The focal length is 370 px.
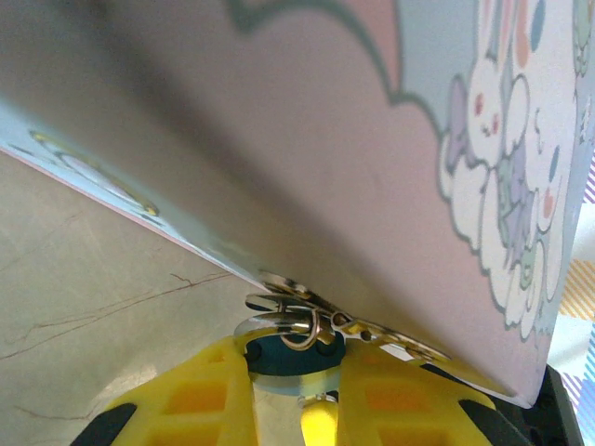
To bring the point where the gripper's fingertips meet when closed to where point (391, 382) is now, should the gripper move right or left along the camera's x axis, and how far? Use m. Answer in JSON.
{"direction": "right", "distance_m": 0.018}

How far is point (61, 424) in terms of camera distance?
0.083 metres

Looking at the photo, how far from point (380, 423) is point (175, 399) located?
38mm

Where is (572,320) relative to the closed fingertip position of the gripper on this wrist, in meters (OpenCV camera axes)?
(0.431, 0.113, 0.463)

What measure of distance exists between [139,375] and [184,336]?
0.049ft

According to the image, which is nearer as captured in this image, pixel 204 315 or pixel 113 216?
pixel 113 216

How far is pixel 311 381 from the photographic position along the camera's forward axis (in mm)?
82

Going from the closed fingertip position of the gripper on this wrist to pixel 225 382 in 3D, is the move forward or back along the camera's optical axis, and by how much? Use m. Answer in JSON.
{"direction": "back", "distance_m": 0.023}

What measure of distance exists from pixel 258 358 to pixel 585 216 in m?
0.654

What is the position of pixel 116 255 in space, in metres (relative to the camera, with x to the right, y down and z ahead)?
(-0.042, 0.007, 0.087)

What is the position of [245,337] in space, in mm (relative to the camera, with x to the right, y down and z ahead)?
(-11, 26, 85)

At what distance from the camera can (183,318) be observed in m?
0.103

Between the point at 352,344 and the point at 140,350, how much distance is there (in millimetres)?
55

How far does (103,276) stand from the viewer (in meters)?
0.085

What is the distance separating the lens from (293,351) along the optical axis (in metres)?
0.081

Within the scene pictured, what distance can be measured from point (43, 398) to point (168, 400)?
1.35 inches

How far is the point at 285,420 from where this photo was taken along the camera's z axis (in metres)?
0.144

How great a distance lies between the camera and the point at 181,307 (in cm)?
10.2

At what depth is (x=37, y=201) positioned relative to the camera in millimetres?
73

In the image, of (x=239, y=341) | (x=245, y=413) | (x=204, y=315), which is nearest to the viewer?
(x=245, y=413)

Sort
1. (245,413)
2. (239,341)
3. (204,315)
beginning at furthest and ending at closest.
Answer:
(204,315) → (239,341) → (245,413)

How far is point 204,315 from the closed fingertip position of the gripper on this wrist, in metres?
0.032

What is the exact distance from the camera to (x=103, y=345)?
3.43 inches

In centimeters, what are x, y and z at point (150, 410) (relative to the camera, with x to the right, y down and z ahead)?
(-2.4, 3.2, 6.2)

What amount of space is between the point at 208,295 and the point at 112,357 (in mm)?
29

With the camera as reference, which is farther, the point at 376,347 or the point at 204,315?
the point at 204,315
